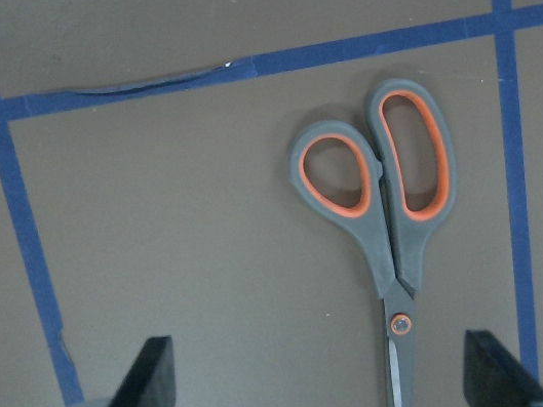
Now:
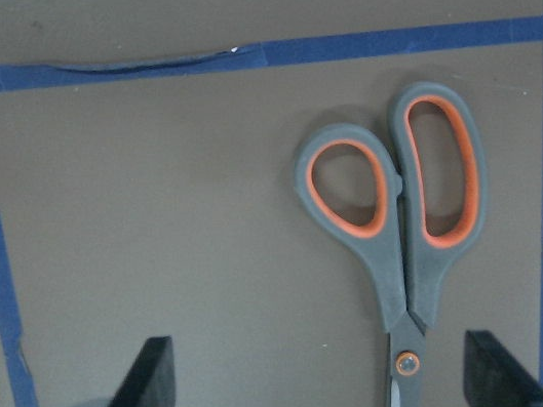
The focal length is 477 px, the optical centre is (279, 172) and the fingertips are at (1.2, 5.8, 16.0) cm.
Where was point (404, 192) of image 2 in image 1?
[385, 175]
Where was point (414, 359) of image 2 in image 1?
[406, 320]
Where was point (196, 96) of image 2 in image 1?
[198, 107]
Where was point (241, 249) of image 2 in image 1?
[248, 237]
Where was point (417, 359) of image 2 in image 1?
[409, 319]
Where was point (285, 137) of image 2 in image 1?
[278, 136]
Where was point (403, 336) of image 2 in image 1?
[395, 300]
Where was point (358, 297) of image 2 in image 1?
[353, 270]
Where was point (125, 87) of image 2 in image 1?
[136, 105]
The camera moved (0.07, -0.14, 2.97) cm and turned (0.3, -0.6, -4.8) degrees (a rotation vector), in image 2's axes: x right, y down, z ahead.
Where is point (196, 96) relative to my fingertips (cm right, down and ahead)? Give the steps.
Same point in image 1: (198, 107)
Lens distortion: small
Without the rotation = (198, 107) rotated by (-0.3, 0.6, 4.8) degrees = (209, 103)
Disparity in x = 209 - 196 = 13 px
Pixels from centre = 209 - 279 = -70 px
Depth = (focal length · move right - pixels from centre · move ahead) / disparity = (477 · 0.07 - (-70) · 2.97) / 13 = (33.39 - (-207.9)) / 13 = 241.29 / 13 = 18.6 cm
Right of the camera = (x - centre x) · depth / focal length = (196 - 279) · 18.6 / 477 = -3.2 cm
Down from the camera = (y - centre y) · depth / focal length = (96 - 172) · 18.6 / 477 = -3.0 cm
Offset = (right, down, depth) - fingertips = (-3.2, -3.0, 18.6) - (1.2, 5.8, 16.0) = (-4.4, -8.8, 2.6) cm
If I closed now, would that point be between the fingertips? no
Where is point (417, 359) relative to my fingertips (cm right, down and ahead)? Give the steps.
Same point in image 1: (409, 319)
Lens distortion: small
Without the rotation = (409, 319) rotated by (-0.3, 0.6, 4.8) degrees = (402, 333)
Disparity in y = 333 - 359 = -26 px
Pixels from centre = 333 - 172 = 161 px
Depth = (focal length · move down - pixels from centre · move ahead) / disparity = (477 · (-0.14) - 161 · 2.97) / (-26) = (-66.78 - 478.17) / (-26) = -544.95 / (-26) = 21.0 cm
Right of the camera = (x - centre x) · depth / focal length = (417 - 279) · 21.0 / 477 = 6.1 cm
Down from the camera = (y - centre y) · depth / focal length = (359 - 172) · 21.0 / 477 = 8.2 cm
Offset = (right, down, depth) - fingertips = (6.1, 8.2, 21.0) - (1.2, 5.8, 16.0) = (4.9, 2.4, 5.0) cm
If I closed now, would that point be between the fingertips? no
